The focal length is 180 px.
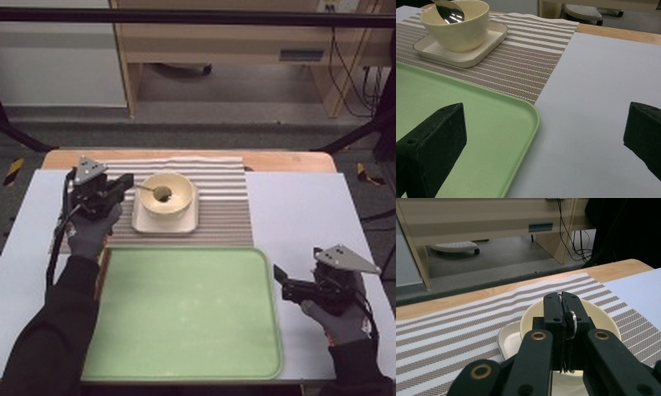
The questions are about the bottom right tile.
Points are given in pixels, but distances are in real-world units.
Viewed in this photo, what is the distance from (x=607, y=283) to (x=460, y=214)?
1081 mm

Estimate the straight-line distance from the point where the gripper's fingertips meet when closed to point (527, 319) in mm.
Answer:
121

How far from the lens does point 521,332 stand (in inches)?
8.10

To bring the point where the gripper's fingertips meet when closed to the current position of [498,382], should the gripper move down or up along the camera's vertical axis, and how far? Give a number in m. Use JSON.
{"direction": "down", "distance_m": 0.019}

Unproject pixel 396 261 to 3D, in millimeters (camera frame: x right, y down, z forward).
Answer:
(-795, -213, 1136)

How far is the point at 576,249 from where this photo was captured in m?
1.79

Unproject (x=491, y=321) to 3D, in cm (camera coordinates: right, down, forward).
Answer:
(-6.1, 4.1, 30.6)

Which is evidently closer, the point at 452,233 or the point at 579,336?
the point at 579,336

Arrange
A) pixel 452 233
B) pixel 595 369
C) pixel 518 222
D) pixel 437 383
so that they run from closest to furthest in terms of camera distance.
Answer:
pixel 595 369
pixel 437 383
pixel 452 233
pixel 518 222

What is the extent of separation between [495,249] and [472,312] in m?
1.64

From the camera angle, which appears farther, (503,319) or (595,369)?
(503,319)

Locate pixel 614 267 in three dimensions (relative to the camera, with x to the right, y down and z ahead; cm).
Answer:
(25.4, -8.7, 51.4)

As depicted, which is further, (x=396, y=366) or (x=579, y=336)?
(x=396, y=366)

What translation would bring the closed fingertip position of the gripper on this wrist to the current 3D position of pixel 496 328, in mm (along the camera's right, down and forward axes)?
(-69, 44, 182)

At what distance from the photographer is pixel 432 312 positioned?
0.34 meters

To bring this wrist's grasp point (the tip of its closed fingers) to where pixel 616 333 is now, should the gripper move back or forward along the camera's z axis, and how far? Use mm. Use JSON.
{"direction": "forward", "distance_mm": 99}

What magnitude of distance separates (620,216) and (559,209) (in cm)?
45.8

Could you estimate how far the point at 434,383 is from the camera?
22.5cm

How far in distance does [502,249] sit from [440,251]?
1.844 feet

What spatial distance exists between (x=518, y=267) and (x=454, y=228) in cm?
60.1

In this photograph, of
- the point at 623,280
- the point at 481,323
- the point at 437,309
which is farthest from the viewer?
the point at 623,280

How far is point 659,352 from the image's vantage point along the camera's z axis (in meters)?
0.27

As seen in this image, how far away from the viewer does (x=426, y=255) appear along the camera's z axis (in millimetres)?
1532

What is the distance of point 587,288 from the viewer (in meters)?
0.39

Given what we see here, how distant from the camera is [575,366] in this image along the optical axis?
0.08m

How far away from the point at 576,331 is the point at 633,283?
419 mm

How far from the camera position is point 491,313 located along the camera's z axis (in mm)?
321
